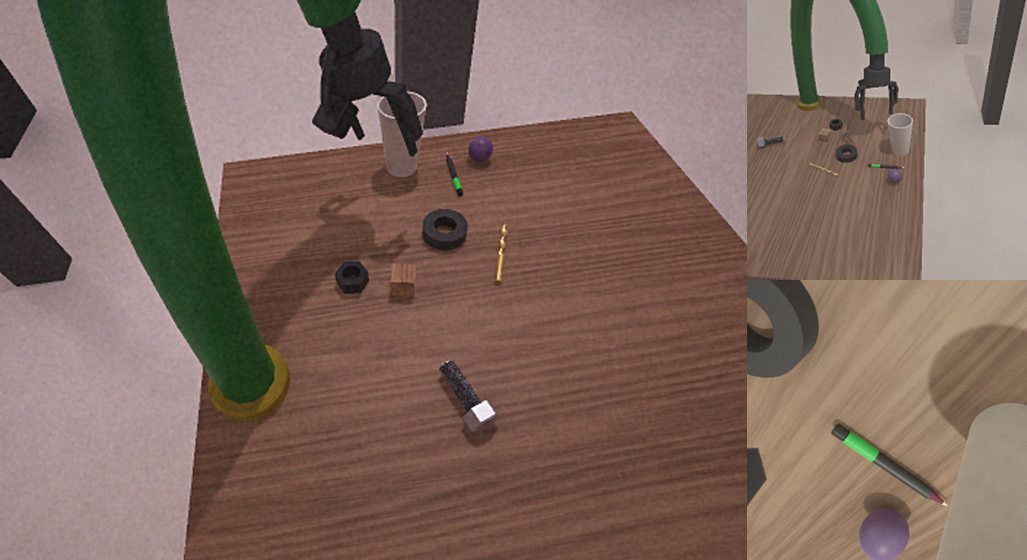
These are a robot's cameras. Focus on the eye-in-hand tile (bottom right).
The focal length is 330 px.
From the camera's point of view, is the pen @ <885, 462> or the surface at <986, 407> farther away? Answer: The pen @ <885, 462>.
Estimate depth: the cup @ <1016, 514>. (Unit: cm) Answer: Somewhere near 11.8 cm.
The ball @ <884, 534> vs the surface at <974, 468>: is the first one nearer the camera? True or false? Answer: false
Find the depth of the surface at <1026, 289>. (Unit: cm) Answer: Its depth is about 14.6 cm.
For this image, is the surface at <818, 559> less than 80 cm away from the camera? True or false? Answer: true
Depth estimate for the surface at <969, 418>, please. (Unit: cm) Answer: The surface at <969, 418> sits about 20.1 cm away.
